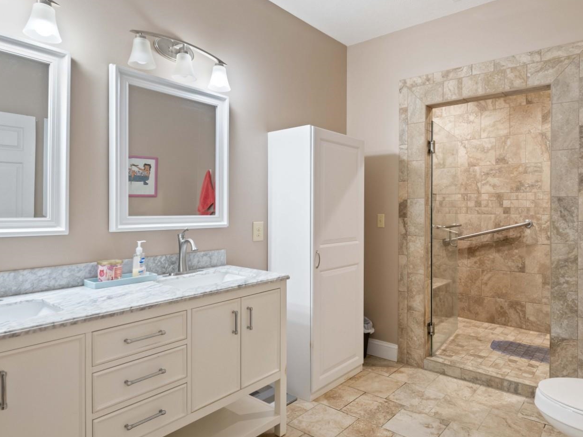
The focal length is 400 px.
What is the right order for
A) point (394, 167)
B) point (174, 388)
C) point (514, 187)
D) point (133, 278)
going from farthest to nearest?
1. point (514, 187)
2. point (394, 167)
3. point (133, 278)
4. point (174, 388)

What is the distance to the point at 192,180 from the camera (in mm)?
2382

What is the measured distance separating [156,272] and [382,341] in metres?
1.87

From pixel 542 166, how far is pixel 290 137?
2600mm

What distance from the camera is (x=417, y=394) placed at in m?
2.51

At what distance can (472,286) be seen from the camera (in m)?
4.01

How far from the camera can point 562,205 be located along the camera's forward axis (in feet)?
7.22

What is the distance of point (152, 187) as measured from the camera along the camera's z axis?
2208 millimetres

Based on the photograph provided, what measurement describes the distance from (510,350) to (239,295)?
2.54 metres

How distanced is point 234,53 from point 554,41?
2.01 meters

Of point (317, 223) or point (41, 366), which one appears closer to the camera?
point (41, 366)

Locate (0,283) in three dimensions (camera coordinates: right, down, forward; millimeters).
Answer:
(-1116, 251, 1753)

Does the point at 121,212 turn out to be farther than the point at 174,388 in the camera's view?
Yes

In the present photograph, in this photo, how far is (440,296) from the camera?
3136 millimetres

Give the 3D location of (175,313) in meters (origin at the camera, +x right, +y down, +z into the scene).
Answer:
(-0.45, 0.38, 1.69)

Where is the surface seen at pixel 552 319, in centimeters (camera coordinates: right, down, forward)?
(162, 63, 225)

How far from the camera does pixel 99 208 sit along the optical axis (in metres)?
2.03

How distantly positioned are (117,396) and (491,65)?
2.76 metres

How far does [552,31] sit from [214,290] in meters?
2.50

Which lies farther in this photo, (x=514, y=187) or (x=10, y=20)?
(x=514, y=187)

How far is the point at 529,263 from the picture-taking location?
12.0ft

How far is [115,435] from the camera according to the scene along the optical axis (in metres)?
1.55

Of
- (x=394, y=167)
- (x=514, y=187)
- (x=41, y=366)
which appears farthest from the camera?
(x=514, y=187)
